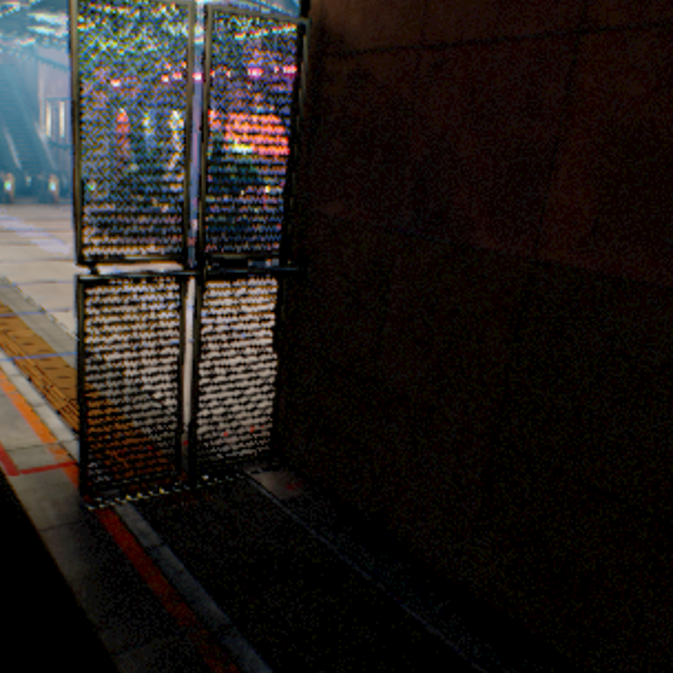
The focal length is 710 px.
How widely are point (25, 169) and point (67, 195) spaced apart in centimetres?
383

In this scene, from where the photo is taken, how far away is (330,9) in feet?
24.1

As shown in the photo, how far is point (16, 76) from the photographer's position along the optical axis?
42.8 m

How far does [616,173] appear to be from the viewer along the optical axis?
514 cm

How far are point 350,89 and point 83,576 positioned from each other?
17.2ft

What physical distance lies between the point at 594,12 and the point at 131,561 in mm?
5626

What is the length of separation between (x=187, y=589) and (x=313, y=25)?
18.7 feet

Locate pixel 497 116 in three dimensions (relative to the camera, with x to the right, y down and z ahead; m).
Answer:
(1.17, -1.64, 5.88)

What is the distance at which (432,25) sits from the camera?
634cm

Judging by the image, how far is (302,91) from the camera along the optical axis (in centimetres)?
761

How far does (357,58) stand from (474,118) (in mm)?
1644

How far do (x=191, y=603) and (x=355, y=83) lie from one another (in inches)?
199

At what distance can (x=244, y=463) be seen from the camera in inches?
335

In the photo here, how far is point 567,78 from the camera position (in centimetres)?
539

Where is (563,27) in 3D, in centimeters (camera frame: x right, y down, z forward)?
(150, -207, 541)

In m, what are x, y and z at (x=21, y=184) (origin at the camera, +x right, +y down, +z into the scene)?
(-16.90, -7.92, 36.77)

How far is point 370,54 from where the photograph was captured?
6.95 meters

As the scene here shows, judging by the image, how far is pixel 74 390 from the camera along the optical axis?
10.3m
